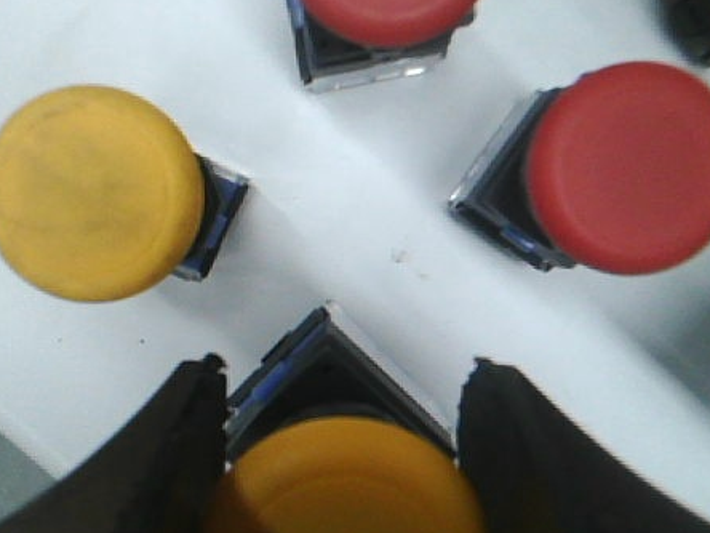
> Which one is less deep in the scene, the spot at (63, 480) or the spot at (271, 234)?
The spot at (63, 480) is closer.
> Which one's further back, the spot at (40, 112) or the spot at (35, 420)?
The spot at (35, 420), I'd say.
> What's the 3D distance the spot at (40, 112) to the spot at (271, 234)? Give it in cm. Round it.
That's roughly 9 cm.
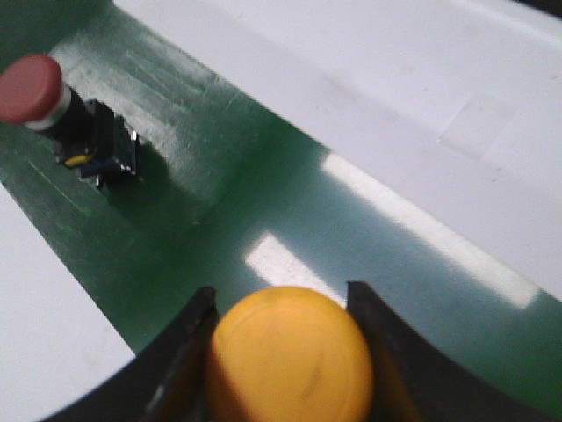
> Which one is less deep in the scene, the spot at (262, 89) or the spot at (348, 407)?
The spot at (348, 407) is closer.
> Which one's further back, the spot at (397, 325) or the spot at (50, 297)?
The spot at (50, 297), I'd say.
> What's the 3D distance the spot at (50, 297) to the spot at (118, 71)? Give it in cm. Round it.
That's roughly 17 cm.
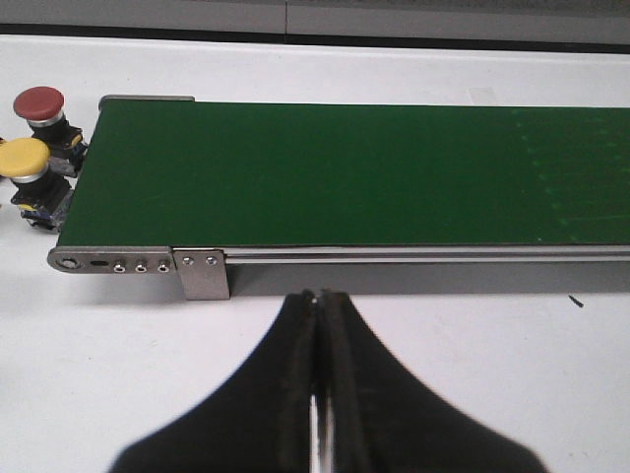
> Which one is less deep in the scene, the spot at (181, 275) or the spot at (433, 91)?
The spot at (181, 275) is closer.
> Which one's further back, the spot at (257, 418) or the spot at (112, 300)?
The spot at (112, 300), I'd say.
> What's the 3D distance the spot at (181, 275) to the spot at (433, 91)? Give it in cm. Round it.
That's roughly 36 cm.
